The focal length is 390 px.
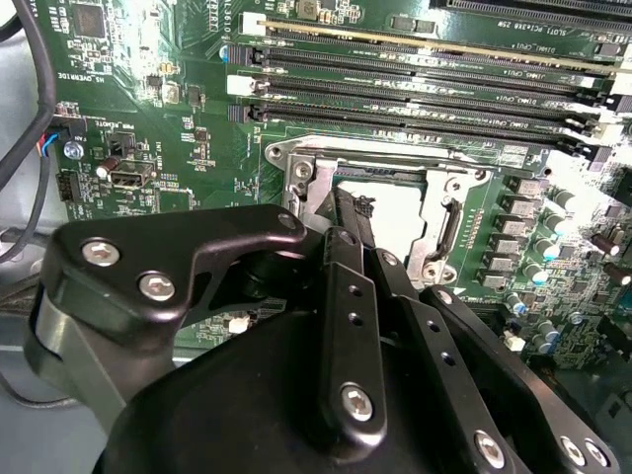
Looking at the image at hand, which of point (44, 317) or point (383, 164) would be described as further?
point (383, 164)

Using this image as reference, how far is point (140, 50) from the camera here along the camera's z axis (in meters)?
0.152

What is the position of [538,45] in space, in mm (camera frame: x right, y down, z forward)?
(90, -76, 155)

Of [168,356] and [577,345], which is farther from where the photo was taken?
[577,345]

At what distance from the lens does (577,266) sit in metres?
0.206

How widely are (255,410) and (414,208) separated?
0.443 feet

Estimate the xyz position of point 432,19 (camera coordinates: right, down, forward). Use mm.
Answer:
(45, -83, 149)

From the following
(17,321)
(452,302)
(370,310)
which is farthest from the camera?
(17,321)

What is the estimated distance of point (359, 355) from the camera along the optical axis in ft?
0.242

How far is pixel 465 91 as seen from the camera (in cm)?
16.1

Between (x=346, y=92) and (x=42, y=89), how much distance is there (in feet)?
0.383

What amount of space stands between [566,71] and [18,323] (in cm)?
30.9

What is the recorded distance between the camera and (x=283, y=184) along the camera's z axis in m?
0.176

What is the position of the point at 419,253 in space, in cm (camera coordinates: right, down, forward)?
(5.1, 0.9, 19.1)

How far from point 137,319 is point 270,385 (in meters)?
0.025

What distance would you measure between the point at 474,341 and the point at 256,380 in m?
0.062

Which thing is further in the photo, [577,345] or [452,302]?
[577,345]

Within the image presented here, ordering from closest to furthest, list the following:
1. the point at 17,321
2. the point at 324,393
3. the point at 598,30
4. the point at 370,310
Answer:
1. the point at 324,393
2. the point at 370,310
3. the point at 598,30
4. the point at 17,321

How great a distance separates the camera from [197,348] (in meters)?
0.224

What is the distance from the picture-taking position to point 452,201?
7.26 inches

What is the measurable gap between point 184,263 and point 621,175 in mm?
203

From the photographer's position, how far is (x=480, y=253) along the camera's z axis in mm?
200

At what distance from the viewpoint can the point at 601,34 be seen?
15.3 cm
